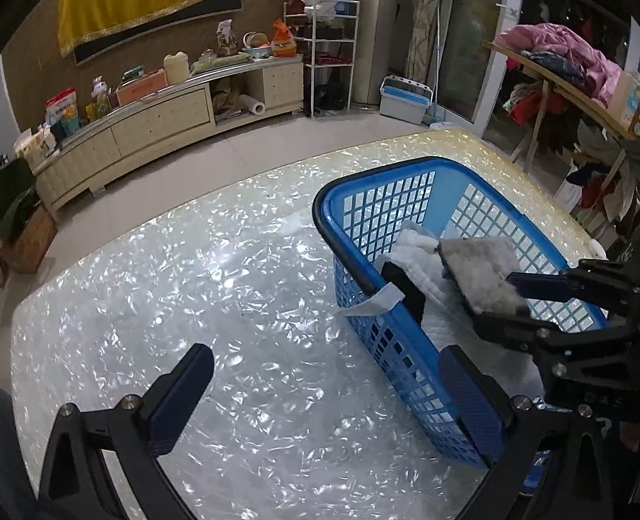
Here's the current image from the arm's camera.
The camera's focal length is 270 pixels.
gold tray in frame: Nope.
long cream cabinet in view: Yep.
